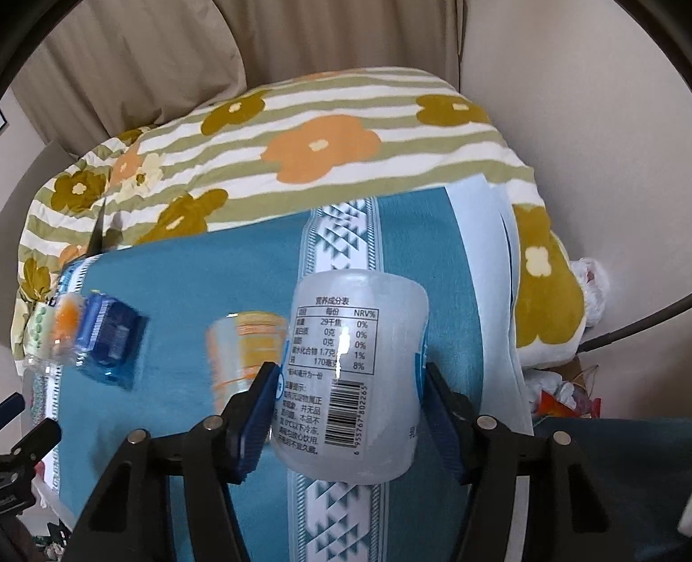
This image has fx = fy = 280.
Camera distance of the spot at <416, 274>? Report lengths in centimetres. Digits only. 21.8
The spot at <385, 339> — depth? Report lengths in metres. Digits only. 0.091
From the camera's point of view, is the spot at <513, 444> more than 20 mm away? Yes.
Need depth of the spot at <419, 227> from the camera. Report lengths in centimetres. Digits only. 24.0
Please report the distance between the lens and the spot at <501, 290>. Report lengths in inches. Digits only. 6.4
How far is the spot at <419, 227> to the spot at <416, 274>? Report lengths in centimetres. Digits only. 5.0
